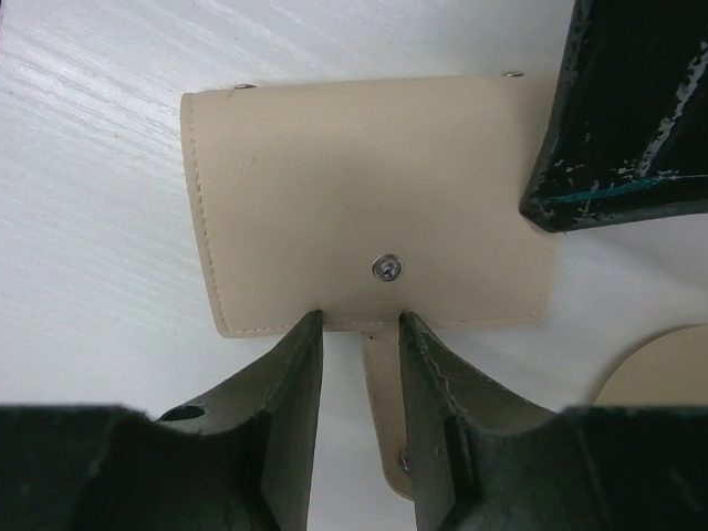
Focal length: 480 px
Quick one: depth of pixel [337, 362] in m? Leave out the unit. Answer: 0.167
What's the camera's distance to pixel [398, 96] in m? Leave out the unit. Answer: 0.124
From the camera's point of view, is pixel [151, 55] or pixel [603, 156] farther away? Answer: pixel [151, 55]
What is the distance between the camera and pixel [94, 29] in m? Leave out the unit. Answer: 0.127
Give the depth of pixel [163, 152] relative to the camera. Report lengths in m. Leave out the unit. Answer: 0.139
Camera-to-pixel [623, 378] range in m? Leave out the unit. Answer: 0.163
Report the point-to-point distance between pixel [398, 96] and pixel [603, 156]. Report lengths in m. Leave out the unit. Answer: 0.052
